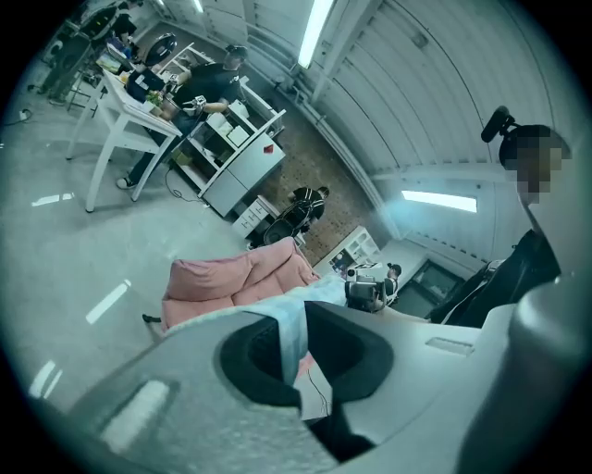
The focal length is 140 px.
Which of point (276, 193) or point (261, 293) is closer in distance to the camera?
point (261, 293)

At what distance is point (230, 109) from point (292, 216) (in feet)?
6.58

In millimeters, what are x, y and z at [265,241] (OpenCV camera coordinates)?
(-458, 116, 1934)

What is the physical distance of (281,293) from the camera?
786 millimetres

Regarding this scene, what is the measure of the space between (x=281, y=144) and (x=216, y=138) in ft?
4.08

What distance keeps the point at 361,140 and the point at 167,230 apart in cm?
318.8

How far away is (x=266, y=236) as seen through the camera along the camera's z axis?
1.93 m

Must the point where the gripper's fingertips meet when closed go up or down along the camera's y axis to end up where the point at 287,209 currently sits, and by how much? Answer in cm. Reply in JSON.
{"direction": "up", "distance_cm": 38.3}

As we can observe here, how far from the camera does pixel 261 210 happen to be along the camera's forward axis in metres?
2.25

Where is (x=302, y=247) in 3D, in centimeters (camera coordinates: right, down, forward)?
(10.1, 33.3, 314.2)

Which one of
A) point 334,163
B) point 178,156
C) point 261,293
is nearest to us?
point 261,293

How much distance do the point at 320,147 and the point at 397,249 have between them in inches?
119.39

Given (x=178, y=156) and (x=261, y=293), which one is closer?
(x=261, y=293)

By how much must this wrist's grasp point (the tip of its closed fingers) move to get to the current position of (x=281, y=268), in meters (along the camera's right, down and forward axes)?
(-0.111, 0.162, 0.728)

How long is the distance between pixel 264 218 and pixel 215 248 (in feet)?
3.26

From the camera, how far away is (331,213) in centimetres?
302.1

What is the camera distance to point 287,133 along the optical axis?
241.2 cm

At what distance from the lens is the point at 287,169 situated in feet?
8.63

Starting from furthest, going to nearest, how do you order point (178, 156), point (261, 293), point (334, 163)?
point (334, 163) → point (178, 156) → point (261, 293)

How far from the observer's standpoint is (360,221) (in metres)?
3.19

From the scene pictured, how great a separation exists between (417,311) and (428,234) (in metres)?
1.65

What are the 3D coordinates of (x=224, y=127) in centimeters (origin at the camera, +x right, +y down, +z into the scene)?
(-116.9, -166.8, 174.3)

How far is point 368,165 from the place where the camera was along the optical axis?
264.3 centimetres

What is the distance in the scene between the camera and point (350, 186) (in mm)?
2913

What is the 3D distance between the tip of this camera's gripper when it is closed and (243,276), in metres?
0.67

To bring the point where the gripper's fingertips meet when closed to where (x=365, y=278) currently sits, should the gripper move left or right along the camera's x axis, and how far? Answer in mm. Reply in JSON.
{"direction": "right", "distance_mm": 140}

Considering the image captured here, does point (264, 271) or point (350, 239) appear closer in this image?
point (264, 271)
